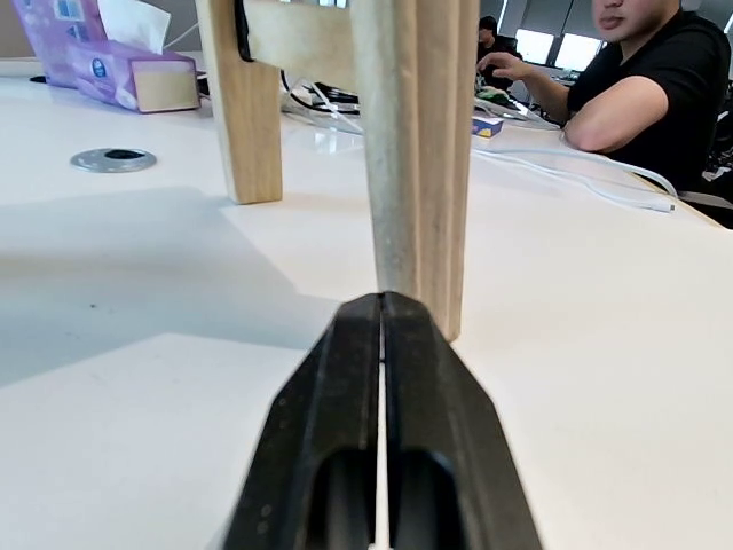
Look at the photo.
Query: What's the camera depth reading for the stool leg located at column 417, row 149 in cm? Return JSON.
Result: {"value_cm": 10.9}
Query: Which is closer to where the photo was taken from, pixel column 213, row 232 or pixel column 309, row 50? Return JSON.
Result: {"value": "pixel column 309, row 50"}
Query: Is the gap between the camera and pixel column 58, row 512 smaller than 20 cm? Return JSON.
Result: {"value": true}
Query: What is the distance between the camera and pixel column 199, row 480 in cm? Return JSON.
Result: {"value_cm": 9.7}
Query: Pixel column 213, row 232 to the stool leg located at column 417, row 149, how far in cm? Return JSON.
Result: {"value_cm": 15.3}
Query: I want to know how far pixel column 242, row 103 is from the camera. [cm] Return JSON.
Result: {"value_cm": 21.0}
